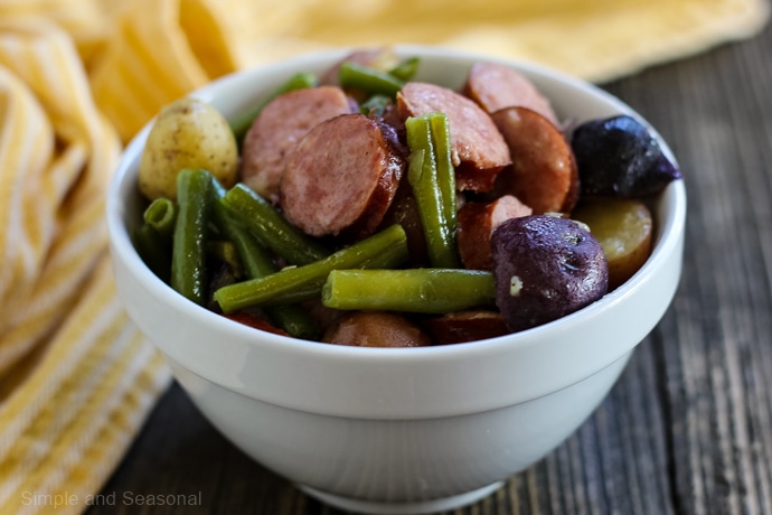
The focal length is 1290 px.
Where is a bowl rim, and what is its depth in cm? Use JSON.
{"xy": [397, 354], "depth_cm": 28.9}
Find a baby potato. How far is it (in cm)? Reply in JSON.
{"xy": [545, 270], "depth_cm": 29.4}
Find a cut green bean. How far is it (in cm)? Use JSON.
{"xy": [310, 272], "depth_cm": 31.5}
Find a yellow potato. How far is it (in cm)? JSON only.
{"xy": [187, 148], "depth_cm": 34.5}
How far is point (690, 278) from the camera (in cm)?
43.8
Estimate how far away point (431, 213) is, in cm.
31.4
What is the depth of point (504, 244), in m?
0.30
